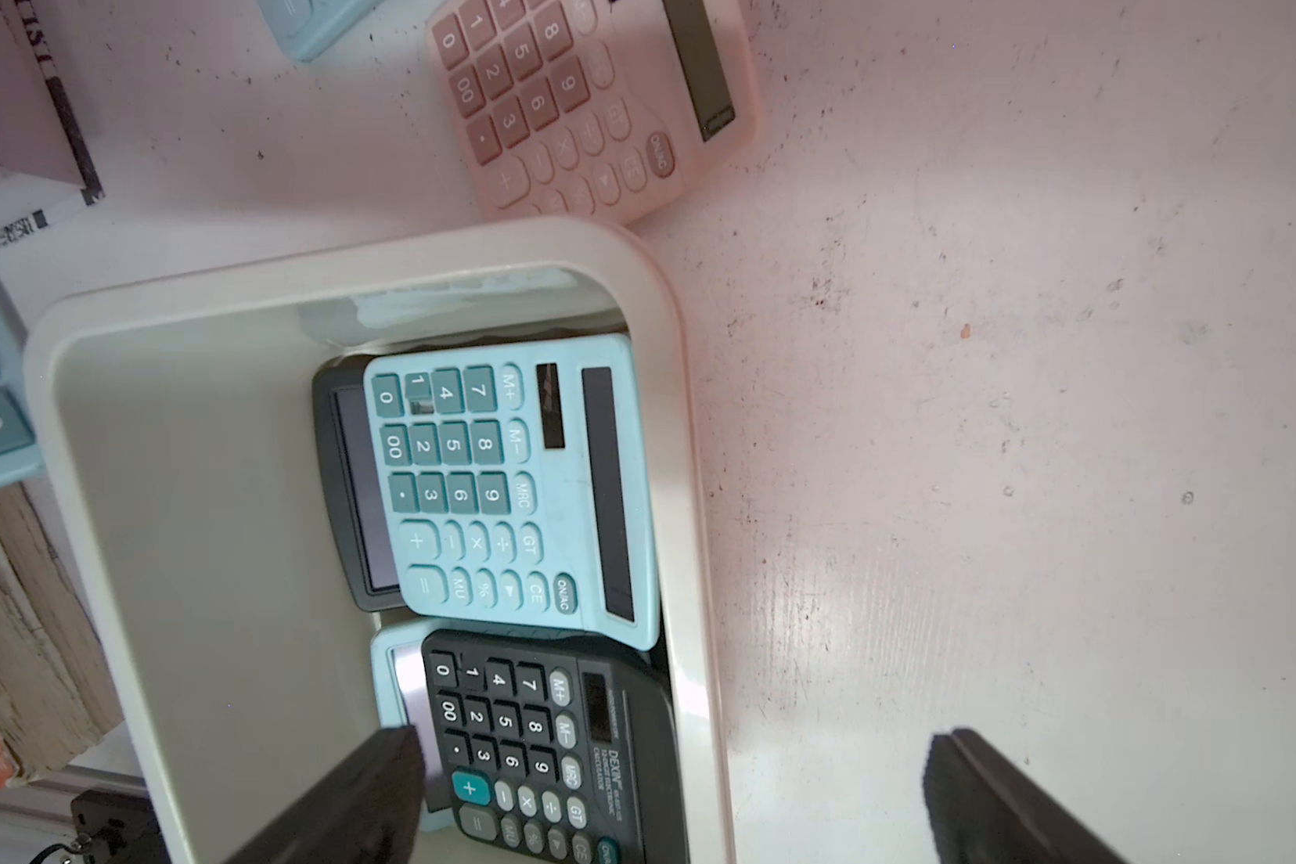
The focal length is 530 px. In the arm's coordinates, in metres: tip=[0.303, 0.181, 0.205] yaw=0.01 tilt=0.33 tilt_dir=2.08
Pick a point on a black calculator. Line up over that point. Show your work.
Black calculator: at (550, 711)
Where the gripper would land: (747, 496)
Gap right in the image ≈ -0.090 m
Gap up in the image ≈ -0.090 m
Image right, in the arm's axes = (cos(yaw), sin(yaw)) = (cos(0.01), sin(0.01)) = (1.000, 0.010)
Image up, in the arm's axes = (-sin(yaw), cos(yaw)) = (-0.010, 1.000)
Move = gap right × image right + gap up × image up = -0.090 × (1.000, 0.010) + (-0.090) × (-0.010, 1.000) = (-0.089, -0.091) m
Target = tip + move = (0.303, 0.181) + (-0.089, -0.091) = (0.214, 0.090) m
Distance to move = √((-0.089)² + (-0.091)²) = 0.127 m
Lined up before moving (within 0.02 m)? 0.127 ≥ 0.02, so no
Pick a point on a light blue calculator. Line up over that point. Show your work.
Light blue calculator: at (503, 428)
Where the gripper would land: (747, 496)
Gap right in the image ≈ -0.101 m
Gap up in the image ≈ 0.040 m
Image right, in the arm's axes = (cos(yaw), sin(yaw)) = (cos(0.01), sin(0.01)) = (1.000, 0.010)
Image up, in the arm's axes = (-sin(yaw), cos(yaw)) = (-0.010, 1.000)
Move = gap right × image right + gap up × image up = -0.101 × (1.000, 0.010) + 0.040 × (-0.010, 1.000) = (-0.101, 0.039) m
Target = tip + move = (0.303, 0.181) + (-0.101, 0.039) = (0.202, 0.220) m
Distance to move = √((-0.101)² + 0.039²) = 0.108 m
Lined up before moving (within 0.02 m)? 0.108 ≥ 0.02, so no
